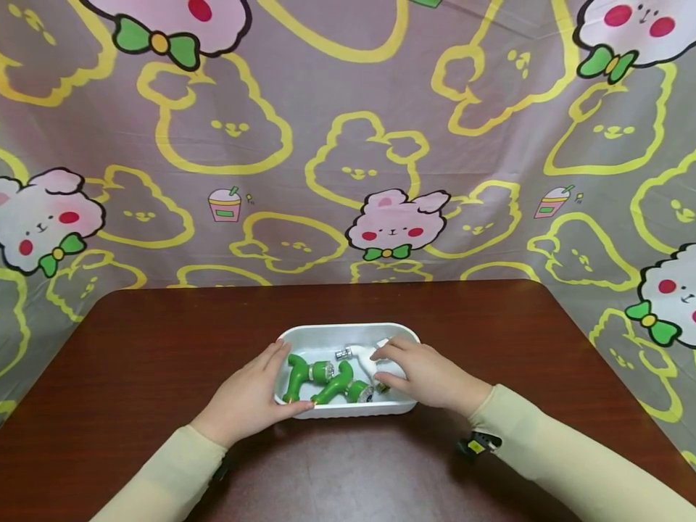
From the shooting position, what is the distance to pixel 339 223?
64.9 cm

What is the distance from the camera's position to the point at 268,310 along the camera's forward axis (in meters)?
0.717

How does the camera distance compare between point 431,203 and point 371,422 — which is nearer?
point 371,422

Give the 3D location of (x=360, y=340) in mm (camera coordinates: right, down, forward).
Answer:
(23, 165, 639)

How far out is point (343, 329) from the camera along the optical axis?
0.630m

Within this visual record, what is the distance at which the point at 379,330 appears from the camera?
2.060 ft

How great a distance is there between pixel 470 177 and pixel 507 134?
9.1cm

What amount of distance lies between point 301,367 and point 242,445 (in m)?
0.147

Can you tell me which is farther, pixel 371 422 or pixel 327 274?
pixel 327 274

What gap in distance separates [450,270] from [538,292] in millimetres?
228

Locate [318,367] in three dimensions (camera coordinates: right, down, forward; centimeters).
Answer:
(-4.9, 19.5, 56.2)

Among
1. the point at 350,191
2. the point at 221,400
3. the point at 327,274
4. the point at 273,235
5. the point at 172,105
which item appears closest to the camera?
the point at 221,400

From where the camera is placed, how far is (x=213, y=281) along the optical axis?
766mm

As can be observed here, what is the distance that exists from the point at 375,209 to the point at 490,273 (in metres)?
0.367

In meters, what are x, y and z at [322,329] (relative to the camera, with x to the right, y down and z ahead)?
(-0.047, 0.138, 0.620)

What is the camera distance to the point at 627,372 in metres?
0.571

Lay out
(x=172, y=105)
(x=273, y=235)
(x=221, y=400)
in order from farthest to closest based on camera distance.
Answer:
(x=273, y=235)
(x=172, y=105)
(x=221, y=400)

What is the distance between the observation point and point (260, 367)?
0.485 metres

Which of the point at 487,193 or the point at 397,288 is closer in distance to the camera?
the point at 487,193

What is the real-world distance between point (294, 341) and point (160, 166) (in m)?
0.389

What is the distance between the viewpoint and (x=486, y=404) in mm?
401

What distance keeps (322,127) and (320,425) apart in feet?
1.632

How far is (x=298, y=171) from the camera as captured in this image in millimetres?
556
